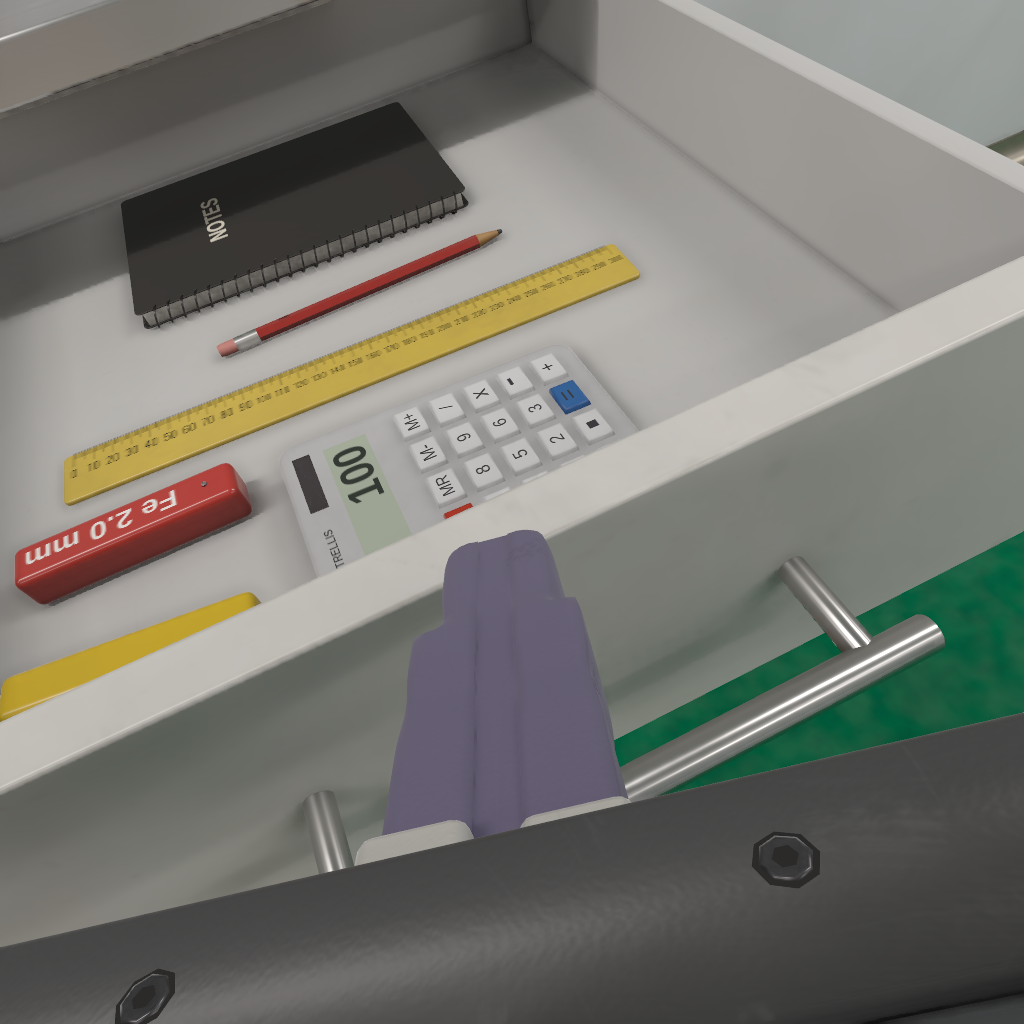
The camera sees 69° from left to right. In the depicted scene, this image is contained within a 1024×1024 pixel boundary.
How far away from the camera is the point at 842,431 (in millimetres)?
193

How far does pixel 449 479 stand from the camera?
30.8cm

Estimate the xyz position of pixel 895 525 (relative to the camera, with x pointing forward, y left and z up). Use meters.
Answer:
(0.249, -0.128, -0.004)

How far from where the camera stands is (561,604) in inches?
4.63

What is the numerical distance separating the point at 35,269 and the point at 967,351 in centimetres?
56.1

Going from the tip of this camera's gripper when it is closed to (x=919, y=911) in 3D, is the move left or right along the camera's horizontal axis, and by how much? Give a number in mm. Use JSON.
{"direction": "right", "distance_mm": 28}

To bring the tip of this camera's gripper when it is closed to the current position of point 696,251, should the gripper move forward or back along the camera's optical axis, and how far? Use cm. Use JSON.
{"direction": "forward", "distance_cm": 25.0}

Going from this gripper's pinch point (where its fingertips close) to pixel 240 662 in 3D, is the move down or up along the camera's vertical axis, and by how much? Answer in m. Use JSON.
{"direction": "down", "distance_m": 0.020}

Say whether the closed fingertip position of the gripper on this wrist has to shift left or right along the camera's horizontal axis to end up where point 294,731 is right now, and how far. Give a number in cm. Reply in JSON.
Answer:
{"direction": "left", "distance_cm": 5.3}

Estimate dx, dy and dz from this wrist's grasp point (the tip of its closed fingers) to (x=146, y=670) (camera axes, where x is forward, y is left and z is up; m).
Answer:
(0.017, 0.081, -0.022)

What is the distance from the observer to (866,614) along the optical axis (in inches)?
42.29

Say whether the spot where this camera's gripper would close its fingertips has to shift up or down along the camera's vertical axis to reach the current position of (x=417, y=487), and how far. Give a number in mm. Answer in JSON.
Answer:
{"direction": "up", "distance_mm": 24}

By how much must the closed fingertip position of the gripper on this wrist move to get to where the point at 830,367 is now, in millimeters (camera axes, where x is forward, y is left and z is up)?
(37, -81, 50)

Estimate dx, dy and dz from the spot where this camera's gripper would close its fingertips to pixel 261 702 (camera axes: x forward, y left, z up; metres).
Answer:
(0.021, 0.057, -0.030)

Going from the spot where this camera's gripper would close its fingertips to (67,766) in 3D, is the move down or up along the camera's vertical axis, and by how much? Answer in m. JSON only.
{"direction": "down", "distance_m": 0.041}

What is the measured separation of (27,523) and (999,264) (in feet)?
1.442

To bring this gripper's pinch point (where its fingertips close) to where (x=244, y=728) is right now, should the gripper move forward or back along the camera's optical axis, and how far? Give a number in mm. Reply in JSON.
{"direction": "forward", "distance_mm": 25}

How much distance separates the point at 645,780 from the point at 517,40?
1.945 feet

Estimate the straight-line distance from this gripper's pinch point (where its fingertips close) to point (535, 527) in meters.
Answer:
0.025

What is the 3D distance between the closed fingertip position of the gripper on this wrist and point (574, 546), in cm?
3.3
